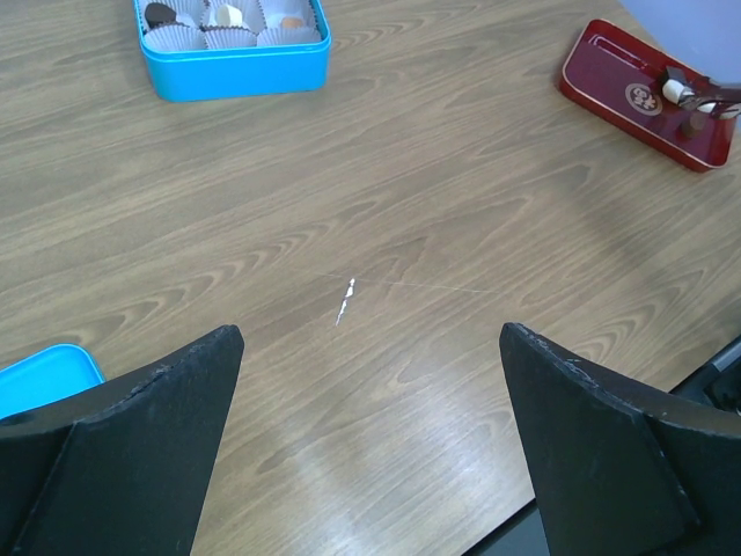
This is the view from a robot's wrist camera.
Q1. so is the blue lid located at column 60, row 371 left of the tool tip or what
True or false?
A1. True.

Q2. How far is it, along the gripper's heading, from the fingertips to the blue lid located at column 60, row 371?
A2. 0.09 m.

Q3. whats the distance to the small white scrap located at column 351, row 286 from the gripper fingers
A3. 0.28 m.

